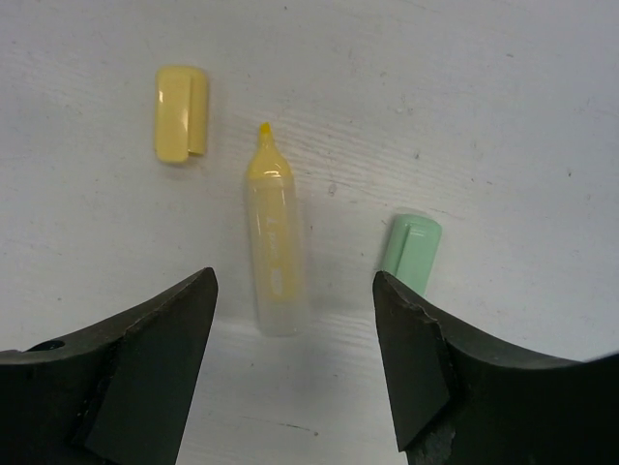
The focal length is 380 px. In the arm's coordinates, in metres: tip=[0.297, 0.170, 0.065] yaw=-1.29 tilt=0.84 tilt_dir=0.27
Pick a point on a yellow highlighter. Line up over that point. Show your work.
Yellow highlighter: pixel (272, 198)
Going straight down, the gripper lands at: (296, 266)
Gap right in the picture ≈ -0.012 m
Gap up in the picture ≈ 0.035 m
Picture right, in the arm's axes = (cos(yaw), sin(yaw)) = (cos(-1.29), sin(-1.29)) = (0.277, -0.961)
Picture up, in the arm's axes = (-sin(yaw), cos(yaw)) = (0.961, 0.277)
Move = gap right × picture right + gap up × picture up = -0.012 × (0.277, -0.961) + 0.035 × (0.961, 0.277) = (0.030, 0.021) m
Goal = tip + move = (0.297, 0.170) + (0.030, 0.021) = (0.327, 0.191) m
Distance to move = √(0.030² + 0.021²) = 0.037 m
Lined up to begin with (within 0.02 m)? 0.037 ≥ 0.02, so no
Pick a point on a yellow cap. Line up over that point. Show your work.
Yellow cap: pixel (181, 84)
Going straight down, the gripper lands at: (296, 266)
Gap right in the picture ≈ -0.053 m
Gap up in the picture ≈ 0.085 m
Picture right, in the arm's axes = (cos(yaw), sin(yaw)) = (cos(-1.29), sin(-1.29)) = (0.277, -0.961)
Picture up, in the arm's axes = (-sin(yaw), cos(yaw)) = (0.961, 0.277)
Move = gap right × picture right + gap up × picture up = -0.053 × (0.277, -0.961) + 0.085 × (0.961, 0.277) = (0.067, 0.074) m
Goal = tip + move = (0.297, 0.170) + (0.067, 0.074) = (0.364, 0.244) m
Distance to move = √(0.067² + 0.074²) = 0.100 m
Lined up to begin with (within 0.02 m)? 0.100 ≥ 0.02, so no
